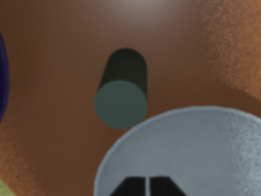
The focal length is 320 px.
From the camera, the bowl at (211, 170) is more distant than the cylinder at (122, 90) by 10 centimetres.
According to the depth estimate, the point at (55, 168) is 30 centimetres from the camera.
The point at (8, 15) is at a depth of 25 centimetres.
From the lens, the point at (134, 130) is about 24 centimetres away.
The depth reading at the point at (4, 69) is 22 centimetres.
